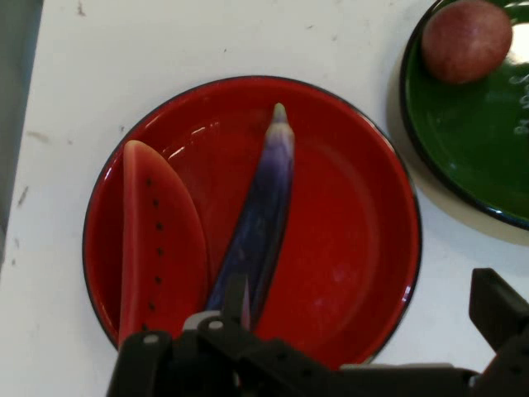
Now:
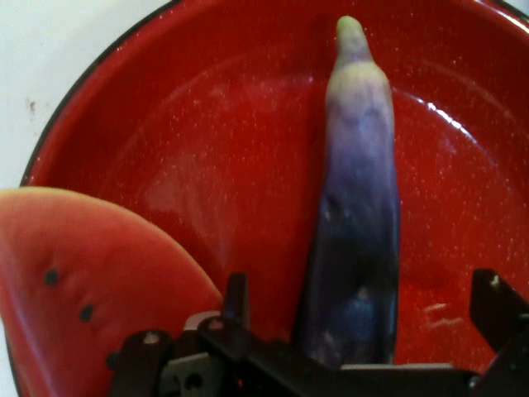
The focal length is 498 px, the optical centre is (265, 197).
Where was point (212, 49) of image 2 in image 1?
[215, 111]
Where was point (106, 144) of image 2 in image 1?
[153, 150]
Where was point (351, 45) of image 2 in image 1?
[278, 115]
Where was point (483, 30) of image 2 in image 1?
[345, 117]
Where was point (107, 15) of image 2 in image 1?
[169, 92]
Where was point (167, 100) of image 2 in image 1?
[188, 134]
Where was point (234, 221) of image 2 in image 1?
[211, 200]
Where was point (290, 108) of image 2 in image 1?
[251, 147]
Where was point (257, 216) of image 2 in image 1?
[224, 200]
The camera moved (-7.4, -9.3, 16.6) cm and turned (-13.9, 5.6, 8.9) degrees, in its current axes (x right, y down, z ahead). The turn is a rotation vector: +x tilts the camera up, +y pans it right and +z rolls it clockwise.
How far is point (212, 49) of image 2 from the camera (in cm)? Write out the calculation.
Match in image 1: (215, 111)
Lens distortion: small
With the camera's turn undone = (215, 111) rotated by (13.9, -5.6, -8.9) degrees = (136, -10)
Shift in x = 136 − 212 = -76 px
Pixels from centre = 136 − 265 = -129 px
Depth = (focal length × move right − pixels from centre × move ahead) ÷ shift = (498 × (-7.4) − (-129) × 16.6) ÷ (-76) = (-3685.2 − (-2141.4)) ÷ (-76) = -1543.8 ÷ (-76) = 20.3 cm
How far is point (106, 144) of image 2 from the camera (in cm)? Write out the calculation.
Match in image 1: (153, 150)
Lens distortion: small
With the camera's turn undone = (153, 150) rotated by (13.9, -5.6, -8.9) degrees = (77, 44)
Shift in y = 44 − 144 = -100 px
Pixels from centre = 44 − 197 = -153 px
Depth = (focal length × move down − pixels from centre × move ahead) ÷ shift = (498 × (-9.3) − (-153) × 16.6) ÷ (-100) = (-4631.4 − (-2539.8)) ÷ (-100) = -2091.6 ÷ (-100) = 20.9 cm
